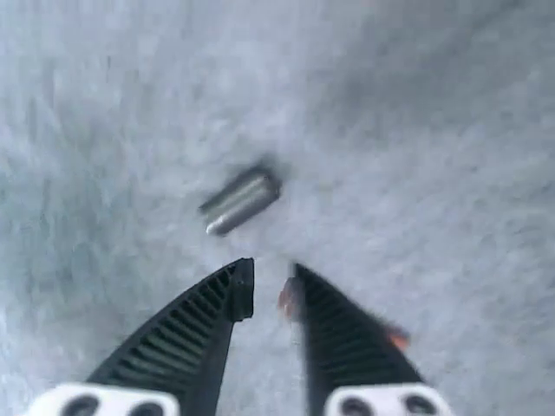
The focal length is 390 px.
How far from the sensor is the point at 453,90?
16.5 cm

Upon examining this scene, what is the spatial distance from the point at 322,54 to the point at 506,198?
4.26 inches

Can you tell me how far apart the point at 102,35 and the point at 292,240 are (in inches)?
4.78

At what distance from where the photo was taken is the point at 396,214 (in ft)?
0.615

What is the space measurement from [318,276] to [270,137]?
0.077m

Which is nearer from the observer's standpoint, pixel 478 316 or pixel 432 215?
pixel 432 215

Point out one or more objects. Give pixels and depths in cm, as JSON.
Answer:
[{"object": "grey carpet", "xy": [434, 129], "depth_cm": 17.1}, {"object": "sleeve", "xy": [240, 200], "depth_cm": 17.1}]

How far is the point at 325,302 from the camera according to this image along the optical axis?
0.109 m

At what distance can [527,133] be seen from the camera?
171 mm

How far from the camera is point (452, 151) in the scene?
17.5cm

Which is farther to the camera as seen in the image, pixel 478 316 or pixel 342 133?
pixel 478 316

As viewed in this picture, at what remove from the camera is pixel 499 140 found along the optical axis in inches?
6.80

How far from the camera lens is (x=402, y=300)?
0.207 metres

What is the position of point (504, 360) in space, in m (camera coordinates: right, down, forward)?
(0.123, 0.086, 0.221)

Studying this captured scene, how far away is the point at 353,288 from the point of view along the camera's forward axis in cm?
20.5

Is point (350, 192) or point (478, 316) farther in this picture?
point (478, 316)

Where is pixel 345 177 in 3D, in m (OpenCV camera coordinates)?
(0.028, -0.014, 0.181)

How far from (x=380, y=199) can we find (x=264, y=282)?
2.86 inches
